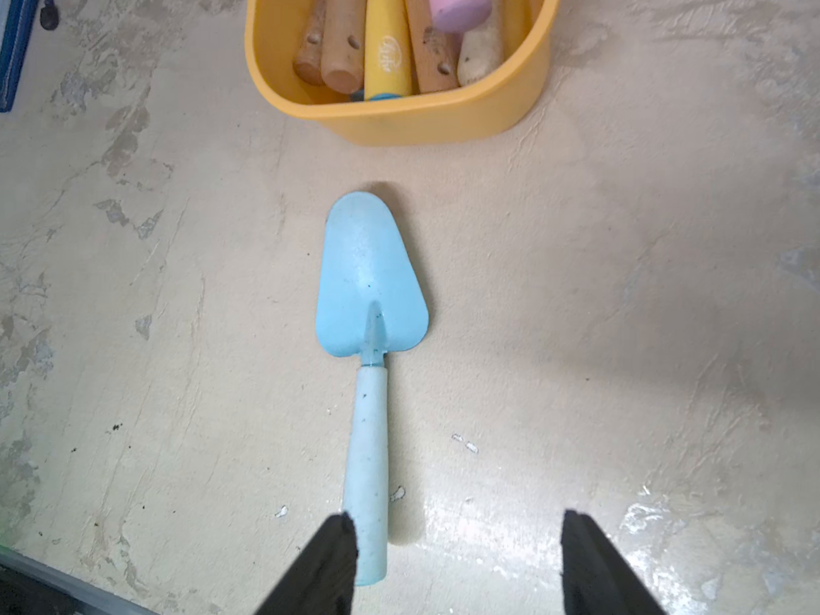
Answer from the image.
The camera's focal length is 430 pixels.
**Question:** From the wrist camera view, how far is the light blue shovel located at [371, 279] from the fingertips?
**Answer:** That's about 18.5 centimetres.

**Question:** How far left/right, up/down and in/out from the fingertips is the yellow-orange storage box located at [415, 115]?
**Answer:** Go 2.2 centimetres left, 7.0 centimetres up and 16.6 centimetres forward.

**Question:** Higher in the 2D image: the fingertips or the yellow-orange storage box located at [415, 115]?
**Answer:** The yellow-orange storage box located at [415, 115] is higher in the 2D image.

